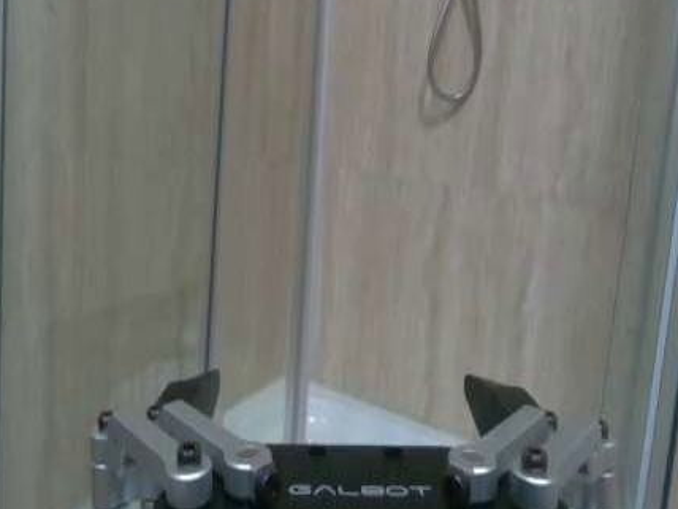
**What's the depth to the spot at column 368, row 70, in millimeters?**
1305 millimeters

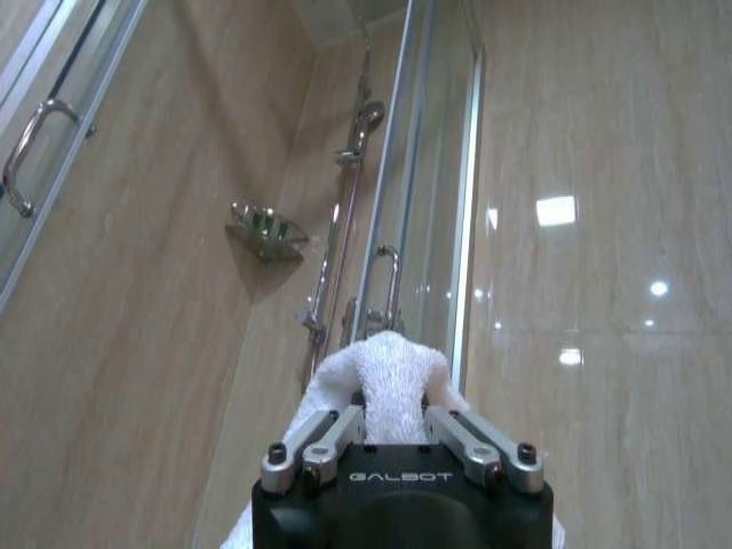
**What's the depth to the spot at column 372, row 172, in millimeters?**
1467 millimeters

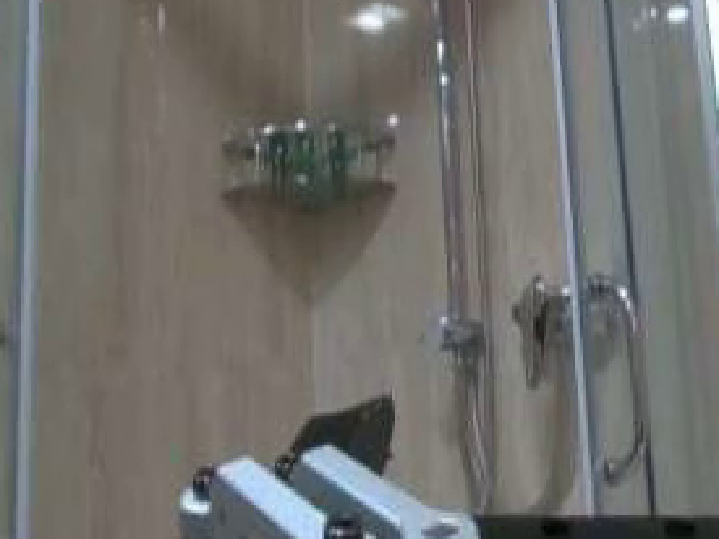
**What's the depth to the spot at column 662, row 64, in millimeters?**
1093 millimeters

